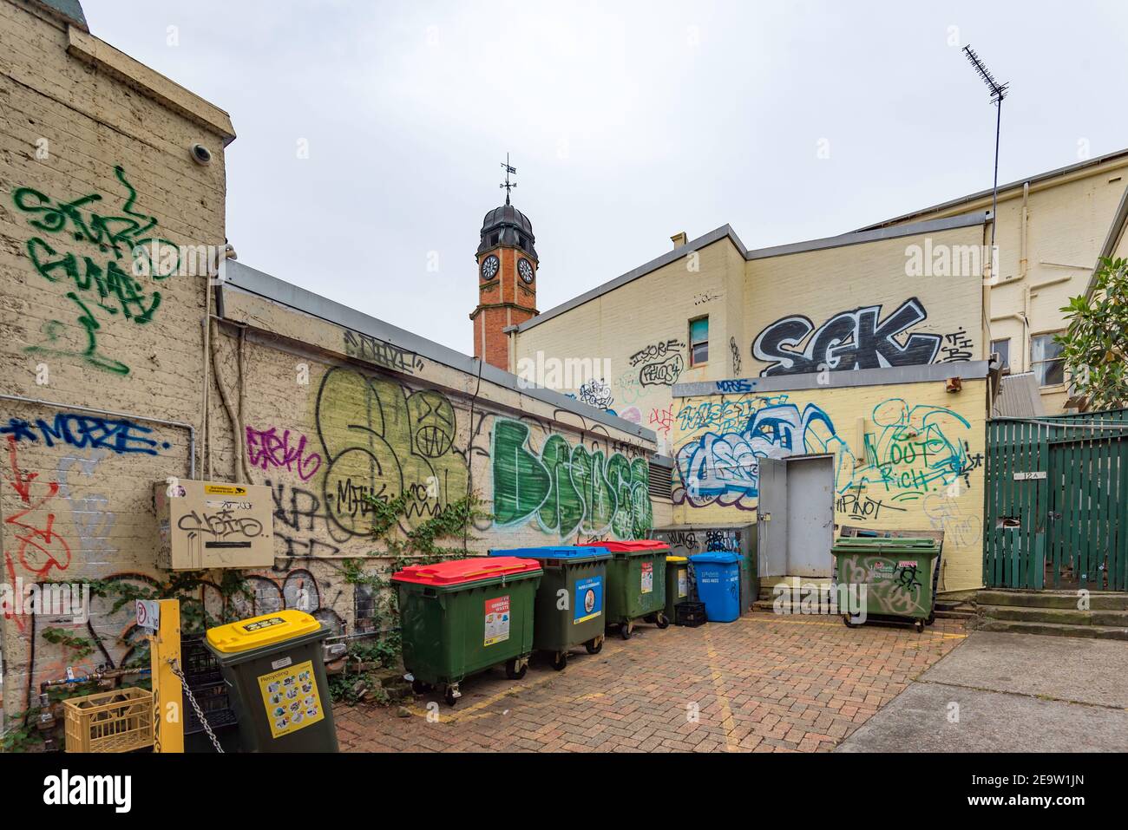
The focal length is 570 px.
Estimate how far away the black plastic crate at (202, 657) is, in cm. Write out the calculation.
Edges: (198, 636), (198, 686)
Physical span ≈ 35.5 cm
Span in pixels = 686 - 636 = 50 px
Depth = focal length × physical span / span in pixels = 570 × 35.5 / 50 = 404.7 cm
